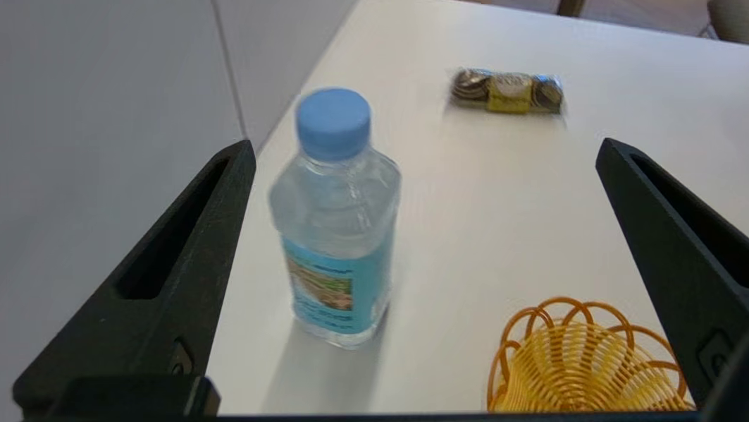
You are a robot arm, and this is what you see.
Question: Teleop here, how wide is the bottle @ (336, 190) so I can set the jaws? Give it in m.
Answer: 0.060 meters.

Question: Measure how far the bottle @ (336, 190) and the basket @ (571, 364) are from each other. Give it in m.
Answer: 0.178 meters.

